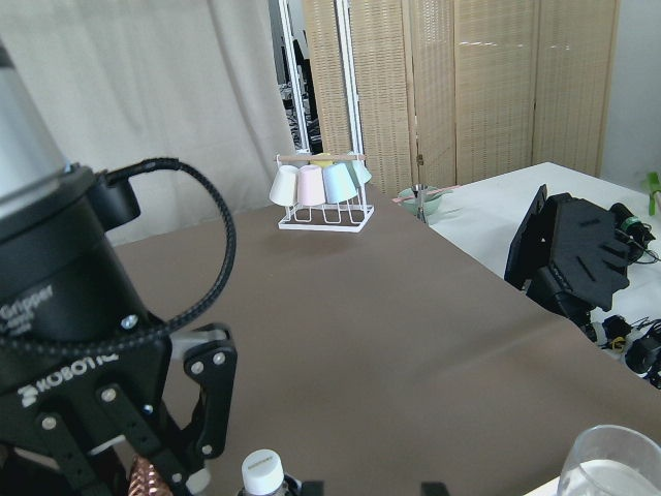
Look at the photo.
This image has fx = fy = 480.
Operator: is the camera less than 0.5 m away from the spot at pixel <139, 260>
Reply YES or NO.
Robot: NO
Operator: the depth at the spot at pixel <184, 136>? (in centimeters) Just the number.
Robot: 184.3
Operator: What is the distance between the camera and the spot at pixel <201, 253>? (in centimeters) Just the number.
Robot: 120.1
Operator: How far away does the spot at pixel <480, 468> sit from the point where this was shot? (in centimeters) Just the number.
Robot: 57.2
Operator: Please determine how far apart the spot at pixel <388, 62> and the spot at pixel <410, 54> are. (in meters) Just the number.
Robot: 0.084
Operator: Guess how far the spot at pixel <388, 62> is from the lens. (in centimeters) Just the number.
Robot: 178.7
